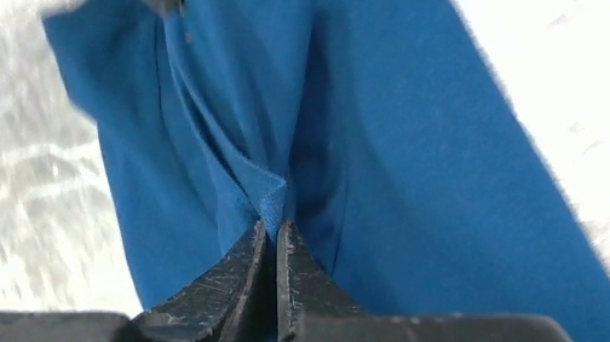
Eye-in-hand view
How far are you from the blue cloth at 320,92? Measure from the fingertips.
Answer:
4.5 inches.
